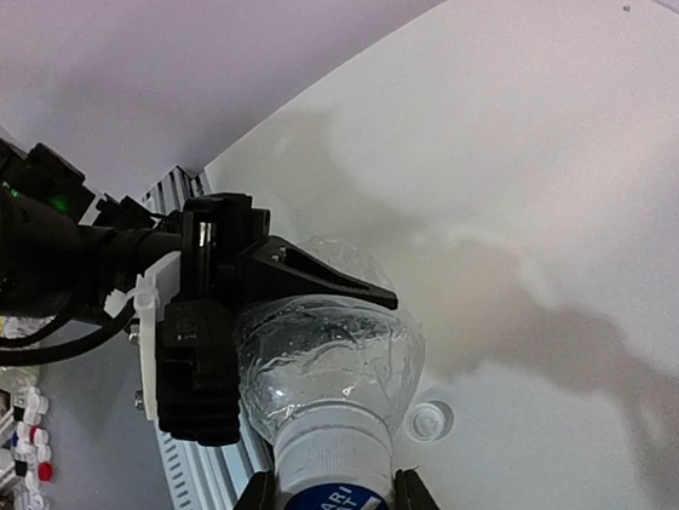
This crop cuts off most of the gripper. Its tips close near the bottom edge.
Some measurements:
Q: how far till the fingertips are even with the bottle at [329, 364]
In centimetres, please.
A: Approximately 4.0 cm
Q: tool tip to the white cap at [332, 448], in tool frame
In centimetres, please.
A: 0.1 cm left, then 1.7 cm up, then 0.0 cm back
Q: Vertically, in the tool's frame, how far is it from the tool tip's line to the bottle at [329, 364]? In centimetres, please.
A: 1.1 cm up
